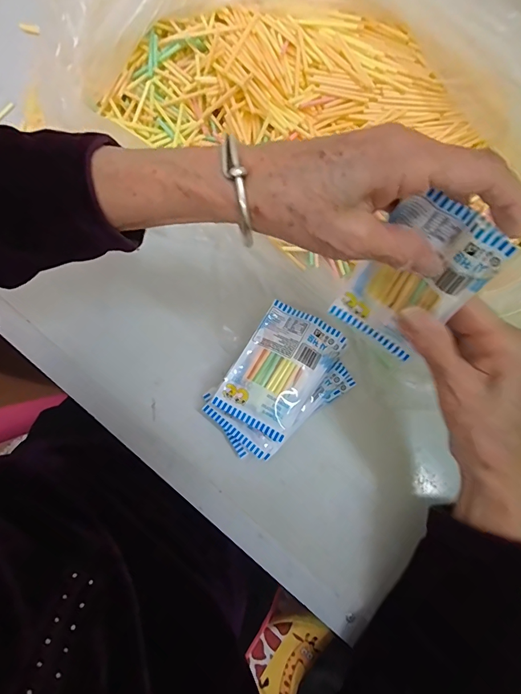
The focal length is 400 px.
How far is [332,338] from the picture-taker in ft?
1.093

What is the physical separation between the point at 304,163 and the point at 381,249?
55 mm

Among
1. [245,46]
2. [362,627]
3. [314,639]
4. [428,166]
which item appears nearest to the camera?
[428,166]

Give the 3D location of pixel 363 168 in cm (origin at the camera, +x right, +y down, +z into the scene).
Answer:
(4.5, -7.8, 17.9)

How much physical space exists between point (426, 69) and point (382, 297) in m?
0.275

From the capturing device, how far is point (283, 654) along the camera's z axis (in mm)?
606

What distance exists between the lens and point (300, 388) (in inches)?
12.65

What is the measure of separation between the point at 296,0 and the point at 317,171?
1.032ft

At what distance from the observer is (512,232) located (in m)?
0.197

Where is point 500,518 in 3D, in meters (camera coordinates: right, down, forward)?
(0.137, 0.098, 0.217)

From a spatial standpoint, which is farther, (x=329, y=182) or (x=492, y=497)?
(x=492, y=497)

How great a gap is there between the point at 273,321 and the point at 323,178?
0.568 feet

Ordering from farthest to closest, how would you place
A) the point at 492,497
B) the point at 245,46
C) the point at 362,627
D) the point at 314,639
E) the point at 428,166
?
the point at 314,639
the point at 245,46
the point at 362,627
the point at 492,497
the point at 428,166

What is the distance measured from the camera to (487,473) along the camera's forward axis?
8.45 inches

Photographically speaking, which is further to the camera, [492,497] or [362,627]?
[362,627]

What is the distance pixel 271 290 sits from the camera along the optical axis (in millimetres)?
372

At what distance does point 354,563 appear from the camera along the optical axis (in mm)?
323

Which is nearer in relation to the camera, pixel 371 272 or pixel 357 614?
pixel 371 272

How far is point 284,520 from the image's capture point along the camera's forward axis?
337 mm

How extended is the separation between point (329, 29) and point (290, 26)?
0.036 metres

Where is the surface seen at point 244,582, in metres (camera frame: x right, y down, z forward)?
(-0.015, 0.230, 0.377)

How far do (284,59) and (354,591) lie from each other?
46.9cm

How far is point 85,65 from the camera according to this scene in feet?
1.232
